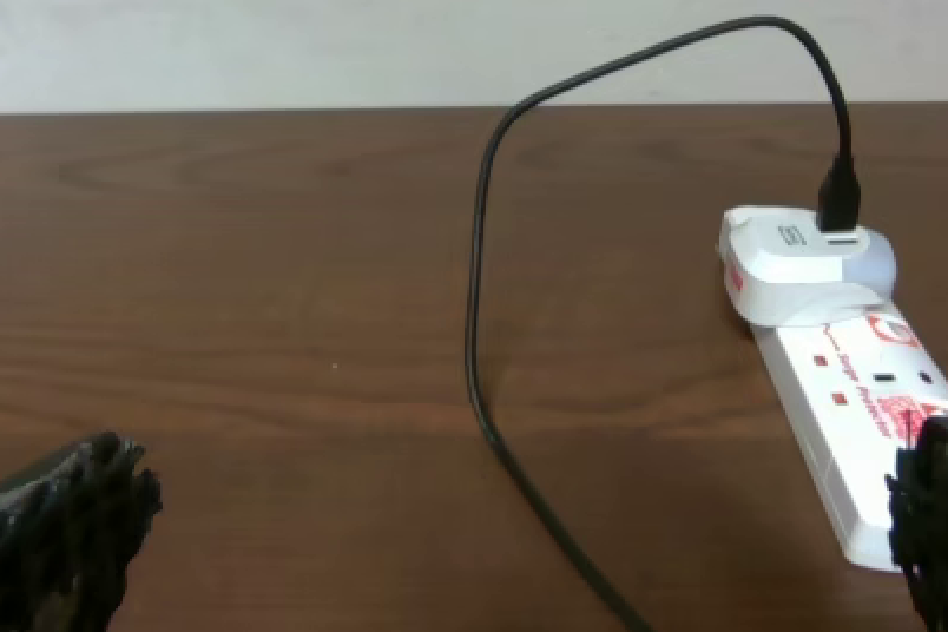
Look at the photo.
1. Turned upside down by a half turn, would the image show the black plug in its right half?
[A] no
[B] yes
A
2. From the wrist camera's view, on which side of the gripper, right or left, could another object sit without sharing the black plug's side?
[A] right
[B] left
B
3. Is the white adapter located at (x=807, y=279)'s pixel x-coordinate greater than half the image width?
[A] yes
[B] no
A
